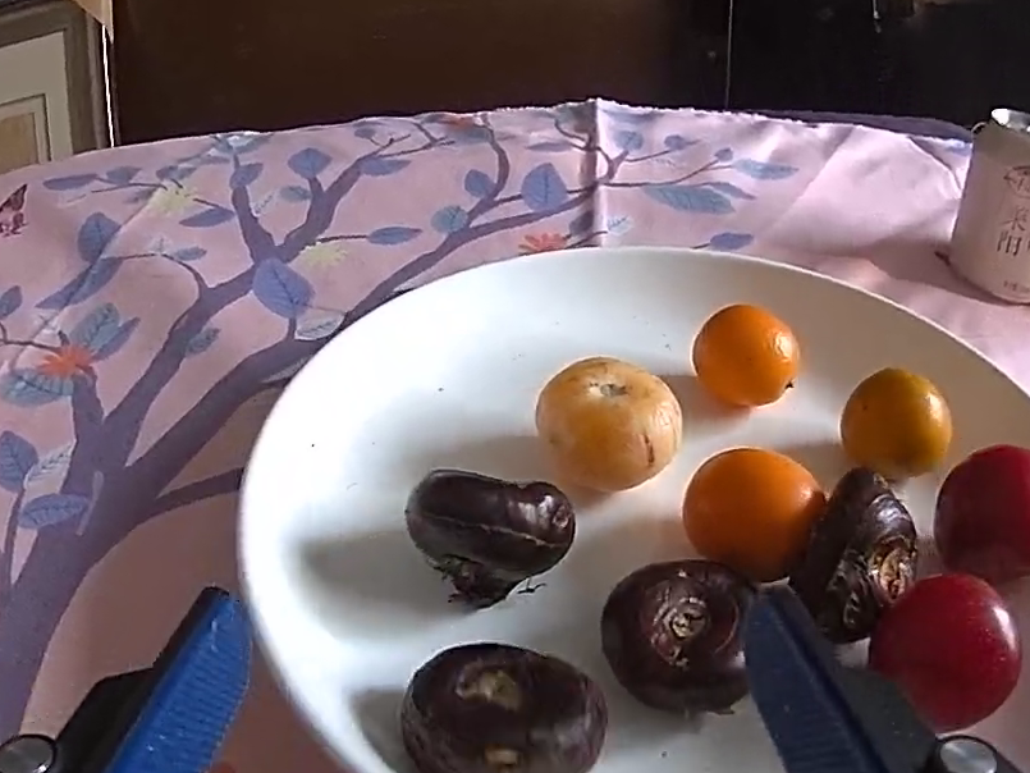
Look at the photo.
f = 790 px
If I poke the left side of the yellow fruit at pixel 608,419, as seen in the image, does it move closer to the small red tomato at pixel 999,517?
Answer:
yes
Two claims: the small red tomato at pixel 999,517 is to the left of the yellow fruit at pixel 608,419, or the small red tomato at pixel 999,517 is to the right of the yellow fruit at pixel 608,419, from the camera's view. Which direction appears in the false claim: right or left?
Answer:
left
